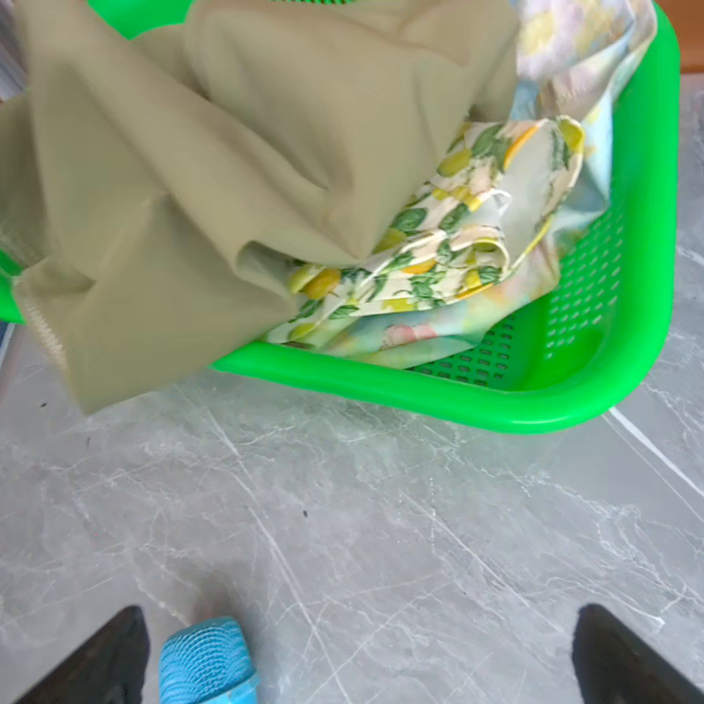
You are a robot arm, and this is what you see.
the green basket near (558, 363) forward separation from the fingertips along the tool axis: 6 in
